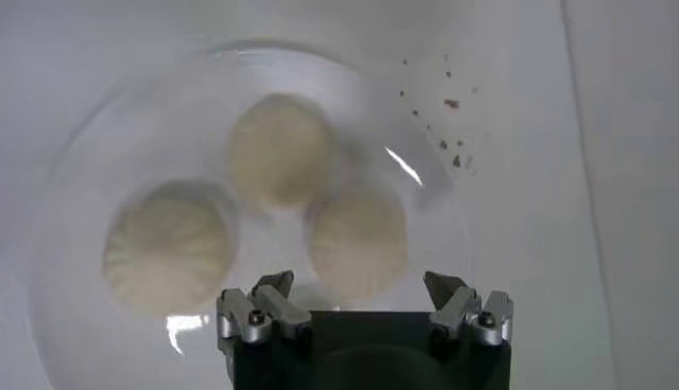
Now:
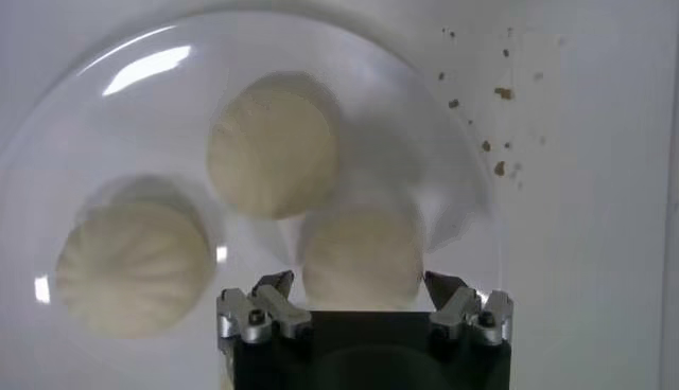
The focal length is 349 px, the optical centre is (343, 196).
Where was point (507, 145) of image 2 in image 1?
[460, 143]
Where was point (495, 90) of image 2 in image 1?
[445, 102]
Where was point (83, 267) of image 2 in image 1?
[133, 246]
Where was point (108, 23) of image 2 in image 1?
[140, 64]
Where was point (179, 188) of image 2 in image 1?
[201, 189]
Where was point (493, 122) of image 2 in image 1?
[446, 126]
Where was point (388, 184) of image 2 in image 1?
[370, 177]
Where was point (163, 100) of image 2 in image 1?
[188, 118]
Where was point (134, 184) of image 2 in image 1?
[163, 188]
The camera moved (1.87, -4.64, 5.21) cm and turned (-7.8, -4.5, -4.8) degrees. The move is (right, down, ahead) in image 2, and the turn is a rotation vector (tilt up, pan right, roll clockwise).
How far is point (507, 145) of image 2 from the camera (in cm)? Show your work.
Same point in image 1: (460, 143)
Lens distortion: small
Corrected for the turn = (460, 143) rotated by (7.8, 4.5, 4.8) degrees = (502, 103)
Parallax in y = 103 - 145 = -42 px
Pixels from centre = 103 - 196 = -93 px
Depth = (focal length · move down - pixels from centre · move ahead) / parallax = (349 · (-4.64) - (-93) · 5.21) / (-42) = (-1619.36 - (-484.53)) / (-42) = -1134.83 / (-42) = 27.0 cm
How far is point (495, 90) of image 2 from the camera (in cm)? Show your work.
Same point in image 1: (445, 102)
Lens distortion: small
Corrected for the turn = (445, 102) rotated by (7.8, 4.5, 4.8) degrees = (491, 56)
Parallax in y = 56 - 90 = -34 px
Pixels from centre = 56 - 196 = -140 px
Depth = (focal length · move down - pixels from centre · move ahead) / parallax = (349 · (-4.64) - (-140) · 5.21) / (-34) = (-1619.36 - (-729.4)) / (-34) = -889.96 / (-34) = 26.2 cm
